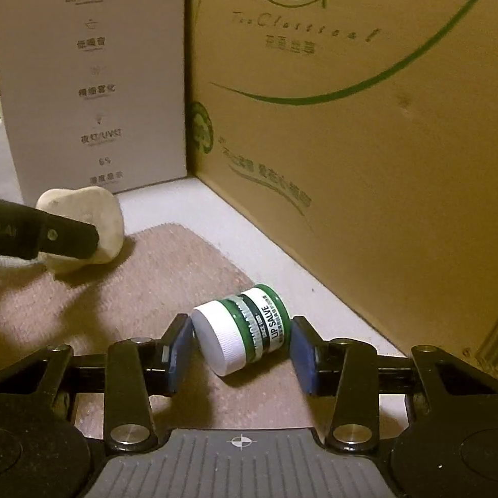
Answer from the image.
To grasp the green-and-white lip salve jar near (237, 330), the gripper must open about 1.3 inches.
